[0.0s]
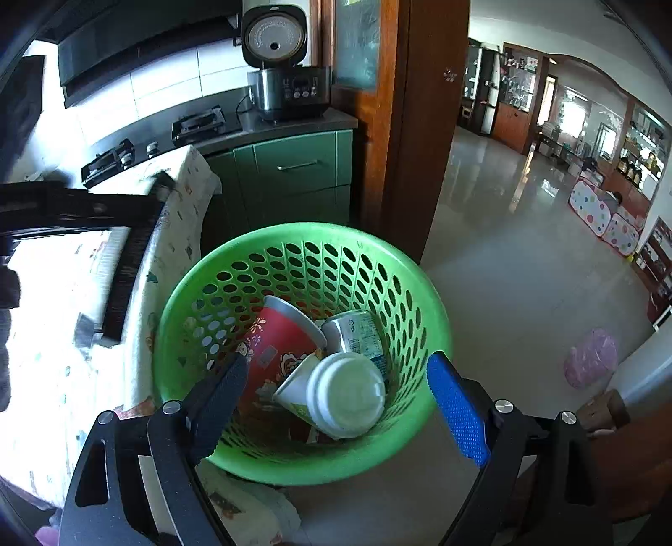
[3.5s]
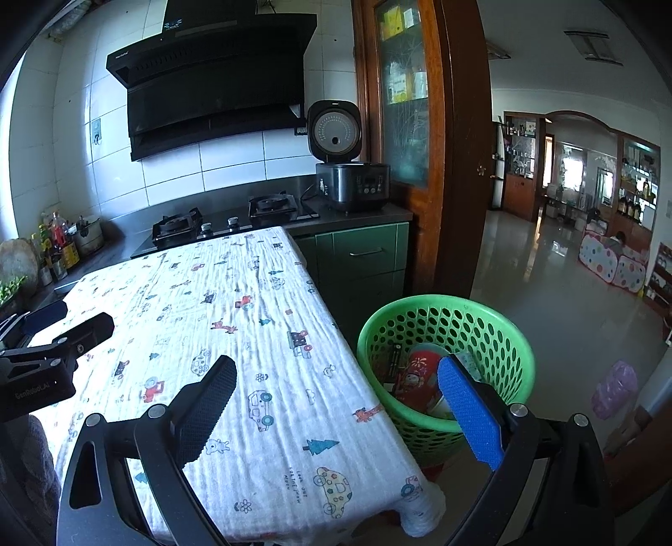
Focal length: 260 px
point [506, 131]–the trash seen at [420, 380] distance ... 5.420 metres.
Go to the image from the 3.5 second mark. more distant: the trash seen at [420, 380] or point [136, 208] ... Point [136, 208].
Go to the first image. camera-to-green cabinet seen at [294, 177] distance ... 0.772 metres.
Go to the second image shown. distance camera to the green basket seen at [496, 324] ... 0.373 metres.
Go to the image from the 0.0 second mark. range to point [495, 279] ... 1.276 metres.
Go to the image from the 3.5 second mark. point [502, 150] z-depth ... 3.630 metres.
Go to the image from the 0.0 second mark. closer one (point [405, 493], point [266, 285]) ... Point [266, 285].
